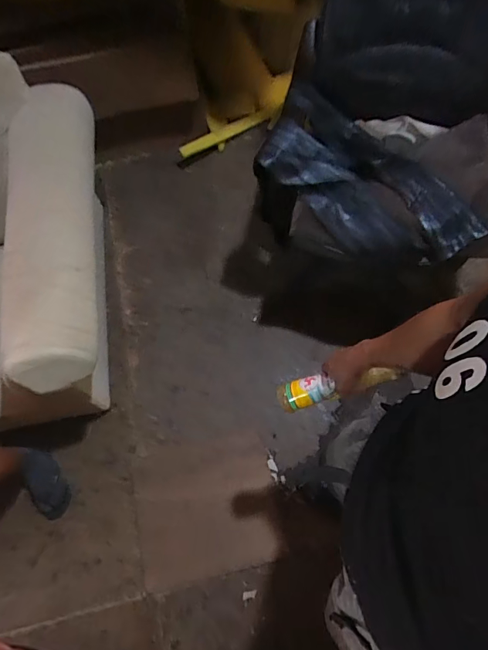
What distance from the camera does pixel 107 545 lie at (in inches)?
52.15

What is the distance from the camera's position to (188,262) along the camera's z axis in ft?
5.856

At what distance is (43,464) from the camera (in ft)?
4.544

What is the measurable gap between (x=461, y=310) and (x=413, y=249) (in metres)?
0.686

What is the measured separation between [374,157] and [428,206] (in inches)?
8.48

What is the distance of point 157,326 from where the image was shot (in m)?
1.609

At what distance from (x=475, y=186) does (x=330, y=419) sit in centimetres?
83.3

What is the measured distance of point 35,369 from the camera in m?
1.035

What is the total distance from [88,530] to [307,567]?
0.685m

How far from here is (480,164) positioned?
3.806 ft

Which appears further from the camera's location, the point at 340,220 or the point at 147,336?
the point at 147,336

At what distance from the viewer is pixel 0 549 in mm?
1333

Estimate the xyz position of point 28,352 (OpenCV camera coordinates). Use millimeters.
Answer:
(-491, 63, 983)

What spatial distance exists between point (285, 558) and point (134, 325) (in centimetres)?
93.6

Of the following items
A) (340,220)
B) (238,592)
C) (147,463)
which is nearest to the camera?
(340,220)

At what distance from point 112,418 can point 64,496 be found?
277mm

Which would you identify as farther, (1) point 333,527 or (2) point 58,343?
(1) point 333,527

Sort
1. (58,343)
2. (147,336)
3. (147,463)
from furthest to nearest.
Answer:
(147,336)
(147,463)
(58,343)

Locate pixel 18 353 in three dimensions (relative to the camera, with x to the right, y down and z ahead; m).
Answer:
(-0.521, 0.065, 0.997)

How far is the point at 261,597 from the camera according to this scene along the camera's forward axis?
4.123 feet

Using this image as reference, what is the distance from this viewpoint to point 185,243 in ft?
6.103

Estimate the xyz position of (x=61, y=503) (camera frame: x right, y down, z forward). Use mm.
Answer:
(-581, 569, 1371)
